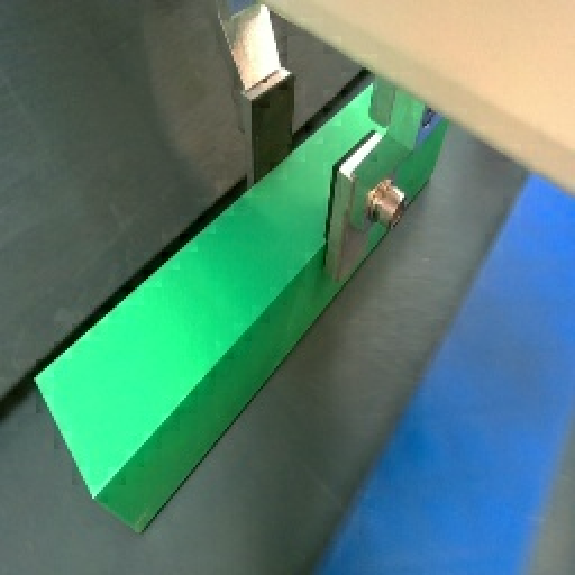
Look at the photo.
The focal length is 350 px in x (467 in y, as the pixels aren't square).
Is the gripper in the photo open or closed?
The gripper is open, with its fingers apart on either side of a long block.
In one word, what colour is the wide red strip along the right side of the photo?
Blue
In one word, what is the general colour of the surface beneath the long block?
Grey
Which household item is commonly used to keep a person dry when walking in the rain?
An umbrella
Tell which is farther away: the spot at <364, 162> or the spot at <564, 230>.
the spot at <564, 230>
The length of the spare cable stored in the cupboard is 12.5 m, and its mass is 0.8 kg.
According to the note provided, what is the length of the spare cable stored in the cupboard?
The spare cable is 12.5 m long.
